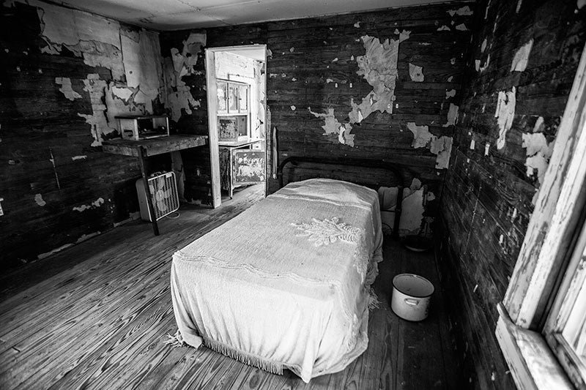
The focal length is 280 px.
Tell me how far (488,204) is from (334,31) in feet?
8.20

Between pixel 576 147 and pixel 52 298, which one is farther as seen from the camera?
pixel 52 298

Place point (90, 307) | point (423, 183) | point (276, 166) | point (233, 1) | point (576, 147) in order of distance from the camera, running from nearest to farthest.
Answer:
point (576, 147), point (90, 307), point (233, 1), point (423, 183), point (276, 166)

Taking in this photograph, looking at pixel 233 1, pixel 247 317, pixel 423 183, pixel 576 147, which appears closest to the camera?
pixel 576 147

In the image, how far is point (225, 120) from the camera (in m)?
4.98

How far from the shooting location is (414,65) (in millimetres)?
2900

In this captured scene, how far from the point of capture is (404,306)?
6.75 ft

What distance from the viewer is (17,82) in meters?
2.56

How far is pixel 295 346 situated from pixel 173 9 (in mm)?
3398

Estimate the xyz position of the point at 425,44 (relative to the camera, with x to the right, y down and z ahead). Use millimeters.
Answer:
(1339, -1520, 2822)

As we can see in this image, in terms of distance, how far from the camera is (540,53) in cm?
122

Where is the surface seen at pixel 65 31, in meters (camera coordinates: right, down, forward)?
(-2.34, -1.68, 2.88)

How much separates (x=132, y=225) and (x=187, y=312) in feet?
7.57

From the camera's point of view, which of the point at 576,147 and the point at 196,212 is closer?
the point at 576,147

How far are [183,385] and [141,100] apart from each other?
3.55 metres

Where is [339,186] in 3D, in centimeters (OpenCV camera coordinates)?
(51, -10, 309)

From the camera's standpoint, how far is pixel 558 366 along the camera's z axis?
851mm

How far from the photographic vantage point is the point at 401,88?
300 centimetres

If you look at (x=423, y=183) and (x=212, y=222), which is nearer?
(x=423, y=183)

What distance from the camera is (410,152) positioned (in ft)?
10.3

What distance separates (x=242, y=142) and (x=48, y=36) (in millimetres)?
2828

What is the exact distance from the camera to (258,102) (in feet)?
20.1

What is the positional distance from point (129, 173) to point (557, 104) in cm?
414
